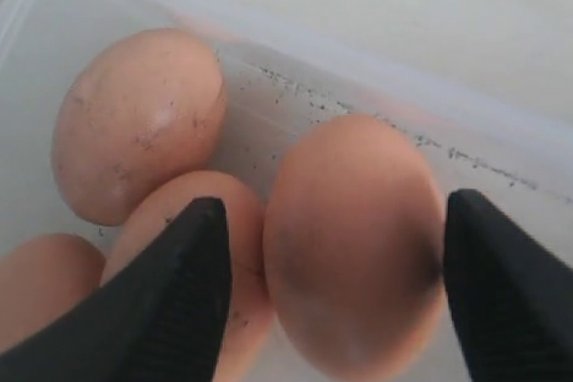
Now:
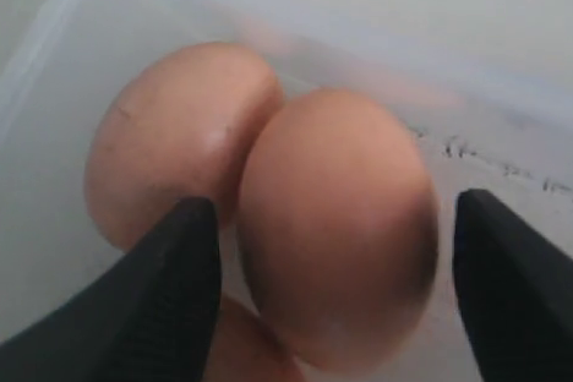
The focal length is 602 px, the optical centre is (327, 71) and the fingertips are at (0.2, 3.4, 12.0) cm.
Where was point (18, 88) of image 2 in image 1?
out of view
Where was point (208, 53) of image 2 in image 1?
[158, 42]
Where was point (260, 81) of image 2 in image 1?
[208, 69]
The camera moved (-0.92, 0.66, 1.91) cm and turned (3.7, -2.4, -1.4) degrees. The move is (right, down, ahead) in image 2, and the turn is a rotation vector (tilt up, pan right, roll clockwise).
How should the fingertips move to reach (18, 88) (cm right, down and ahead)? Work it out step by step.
Same point in image 1: out of view, so can't triangulate
Estimated depth: about 22.8 cm
Right of the camera = (x - centre x) * depth / focal length = (18 - 327) * 22.8 / 602 = -11.7 cm
Down from the camera = (y - centre y) * depth / focal length = (88 - 71) * 22.8 / 602 = 0.6 cm
From the fingertips = (right, down, depth) - fingertips = (-11.7, 0.6, 22.8) - (0.2, 3.4, 12.0) = (-11.9, -2.8, 10.8) cm
Would closing now pinch that exact spot? no
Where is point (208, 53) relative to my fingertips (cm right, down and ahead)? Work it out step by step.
Same point in image 1: (158, 42)
Lens distortion: small
Corrected for the turn = (158, 42) rotated by (-3.7, 2.4, 1.4) degrees = (185, 77)
Disparity in y = 77 - 53 = 24 px
Pixels from centre = 77 - 71 = 6 px
Depth = (focal length * move down - pixels from centre * move ahead) / disparity = (602 * 0.66 - 6 * 1.91) / 24 = (397.32 - 11.46) / 24 = 385.86 / 24 = 16.1 cm
Right of the camera = (x - centre x) * depth / focal length = (208 - 327) * 16.1 / 602 = -3.2 cm
Down from the camera = (y - centre y) * depth / focal length = (53 - 71) * 16.1 / 602 = -0.5 cm
From the fingertips = (right, down, depth) - fingertips = (-3.2, -0.5, 16.1) - (0.2, 3.4, 12.0) = (-3.4, -3.9, 4.1) cm
Would closing now pinch that exact spot? no
